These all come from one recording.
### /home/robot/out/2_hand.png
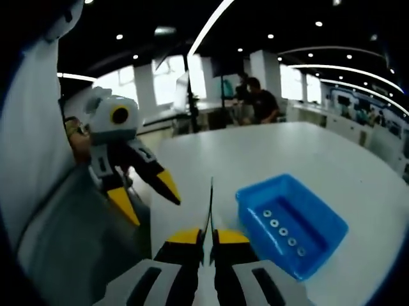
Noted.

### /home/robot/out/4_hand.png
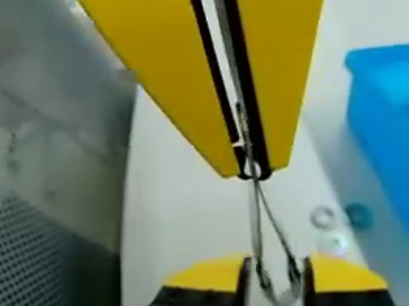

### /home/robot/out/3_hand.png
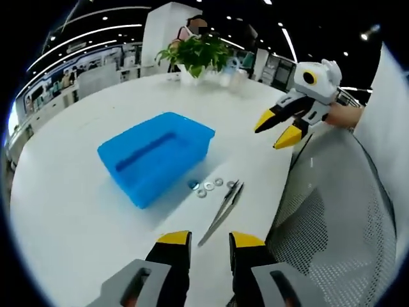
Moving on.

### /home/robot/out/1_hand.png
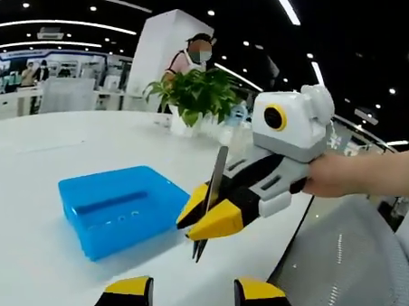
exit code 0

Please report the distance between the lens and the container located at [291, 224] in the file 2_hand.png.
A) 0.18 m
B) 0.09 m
A

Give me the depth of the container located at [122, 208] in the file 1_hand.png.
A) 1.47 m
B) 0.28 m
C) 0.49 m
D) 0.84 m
B

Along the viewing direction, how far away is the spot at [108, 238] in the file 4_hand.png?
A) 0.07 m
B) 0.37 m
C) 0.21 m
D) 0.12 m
C

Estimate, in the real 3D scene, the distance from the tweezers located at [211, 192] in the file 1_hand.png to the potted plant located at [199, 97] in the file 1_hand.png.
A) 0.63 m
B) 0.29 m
A

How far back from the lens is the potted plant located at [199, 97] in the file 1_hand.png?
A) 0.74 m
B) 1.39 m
A

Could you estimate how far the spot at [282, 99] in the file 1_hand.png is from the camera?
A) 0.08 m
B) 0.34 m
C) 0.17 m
C

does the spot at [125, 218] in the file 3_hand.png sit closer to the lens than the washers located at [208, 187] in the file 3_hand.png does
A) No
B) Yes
B

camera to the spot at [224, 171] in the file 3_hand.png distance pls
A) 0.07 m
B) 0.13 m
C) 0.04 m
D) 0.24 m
D

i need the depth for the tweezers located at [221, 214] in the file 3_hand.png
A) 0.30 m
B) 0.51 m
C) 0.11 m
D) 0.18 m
D

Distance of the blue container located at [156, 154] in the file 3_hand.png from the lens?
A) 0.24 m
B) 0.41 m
A

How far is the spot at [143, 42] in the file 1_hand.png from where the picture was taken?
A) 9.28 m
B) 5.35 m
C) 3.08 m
C

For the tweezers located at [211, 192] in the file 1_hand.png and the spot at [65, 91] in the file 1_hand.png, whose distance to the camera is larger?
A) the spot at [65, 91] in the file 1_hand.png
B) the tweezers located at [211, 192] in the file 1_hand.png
A

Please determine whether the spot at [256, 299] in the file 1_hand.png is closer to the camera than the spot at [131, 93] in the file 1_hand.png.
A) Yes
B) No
A

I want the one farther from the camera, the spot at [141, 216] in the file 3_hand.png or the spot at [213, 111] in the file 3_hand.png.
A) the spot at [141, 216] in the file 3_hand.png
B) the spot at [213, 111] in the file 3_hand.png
B

